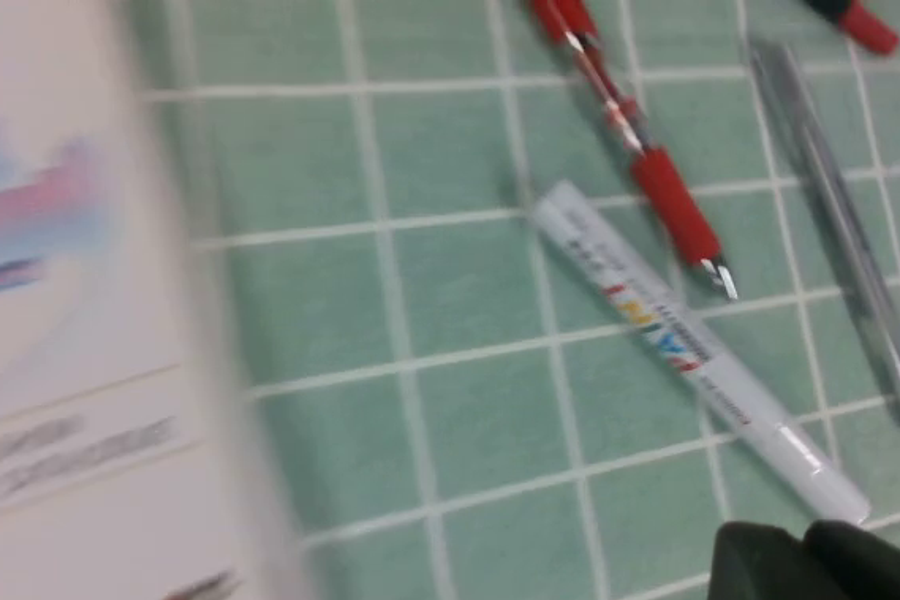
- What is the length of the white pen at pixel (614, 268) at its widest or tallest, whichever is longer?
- 12.7 centimetres.
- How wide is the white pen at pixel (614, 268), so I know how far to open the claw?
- 1.3 centimetres.
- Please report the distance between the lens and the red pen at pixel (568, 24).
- 26.4 centimetres.
